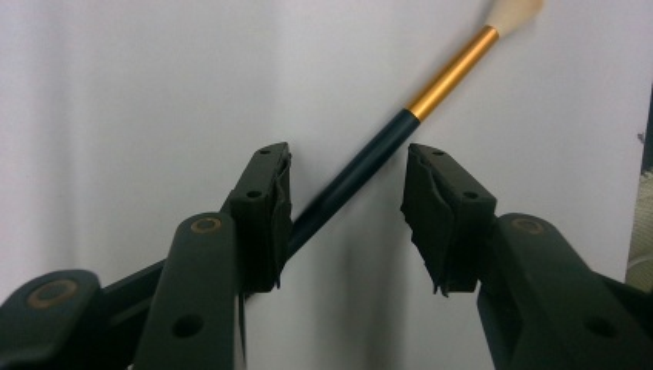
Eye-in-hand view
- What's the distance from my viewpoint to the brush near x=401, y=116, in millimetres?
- 107 millimetres.
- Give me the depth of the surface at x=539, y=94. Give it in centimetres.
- 11.1 centimetres.
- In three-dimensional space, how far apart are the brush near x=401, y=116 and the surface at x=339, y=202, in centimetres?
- 3.4 centimetres.
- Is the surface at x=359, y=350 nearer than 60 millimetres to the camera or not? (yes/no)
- No.
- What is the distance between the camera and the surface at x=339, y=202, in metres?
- 0.108 metres.
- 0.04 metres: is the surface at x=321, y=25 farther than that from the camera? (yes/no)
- Yes.
